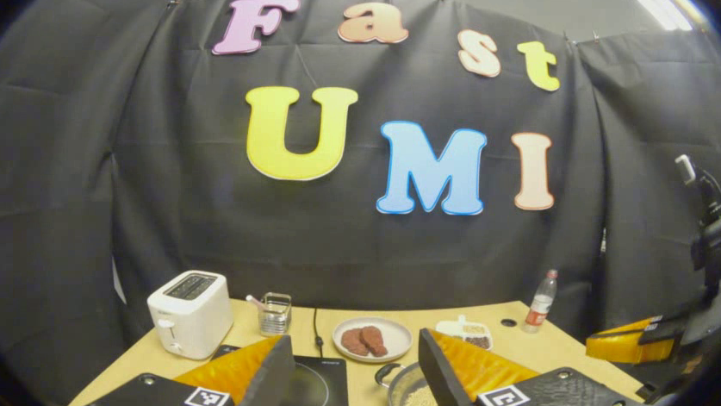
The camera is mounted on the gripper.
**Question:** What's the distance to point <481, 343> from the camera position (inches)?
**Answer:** Somewhere near 24.4 inches.

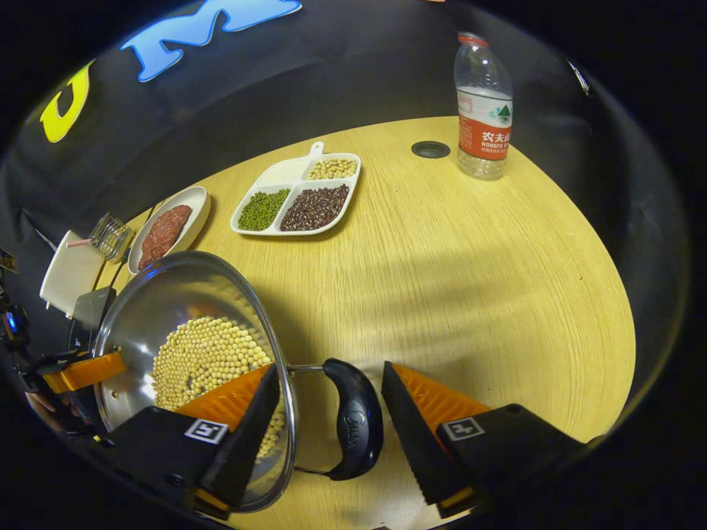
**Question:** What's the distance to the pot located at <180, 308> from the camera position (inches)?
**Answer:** Somewhere near 7.9 inches.

